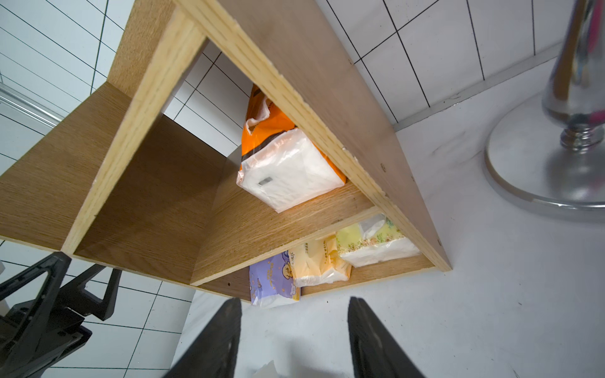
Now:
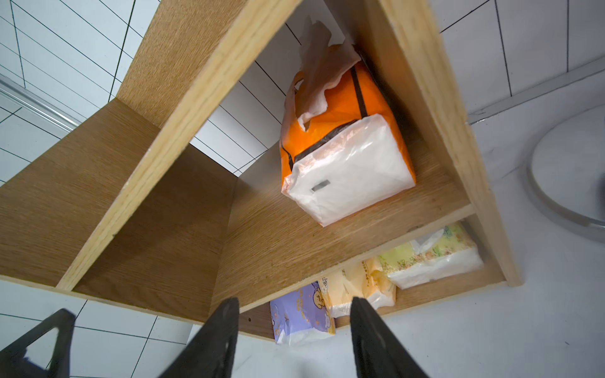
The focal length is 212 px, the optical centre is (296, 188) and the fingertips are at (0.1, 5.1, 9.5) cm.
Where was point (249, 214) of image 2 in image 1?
[230, 195]
